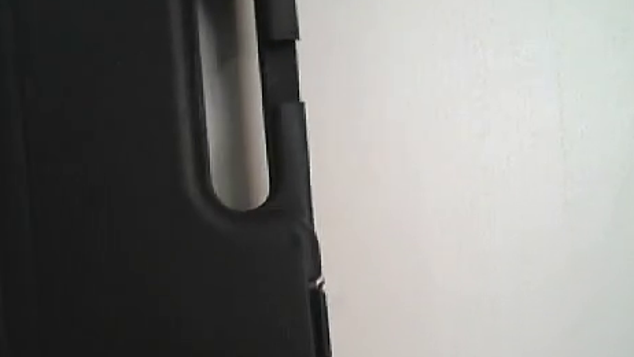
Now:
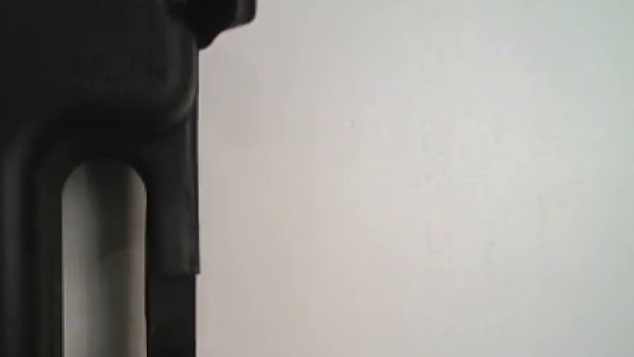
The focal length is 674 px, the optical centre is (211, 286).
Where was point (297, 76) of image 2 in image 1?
out of view
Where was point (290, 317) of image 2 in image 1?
[364, 98]
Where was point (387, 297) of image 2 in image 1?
[438, 75]
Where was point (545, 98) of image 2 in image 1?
out of view
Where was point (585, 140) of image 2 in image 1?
out of view
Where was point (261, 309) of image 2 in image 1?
[342, 94]
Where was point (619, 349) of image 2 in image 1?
[628, 97]
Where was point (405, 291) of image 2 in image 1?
[451, 69]
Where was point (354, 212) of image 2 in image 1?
[405, 12]
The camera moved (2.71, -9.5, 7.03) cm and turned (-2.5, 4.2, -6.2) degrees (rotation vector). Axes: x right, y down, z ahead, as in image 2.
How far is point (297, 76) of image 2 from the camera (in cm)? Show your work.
Match in image 1: out of view, so can't triangulate
Estimated depth ≈ 21.0 cm
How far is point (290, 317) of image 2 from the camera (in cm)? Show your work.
Match in image 1: (364, 98)
Lens distortion: small
Without the rotation = (364, 98) rotated by (2.5, -4.2, 6.2) degrees = (335, 84)
Shift in y = 84 - 317 = -233 px
Pixels from centre = 84 - 286 = -202 px
Depth = (focal length × move down - pixels from centre × move ahead) / shift = (674 × (-9.5) - (-202) × 7.03) / (-233) = (-6403 - (-1420.06)) / (-233) = -4982.94 / (-233) = 21.4 cm
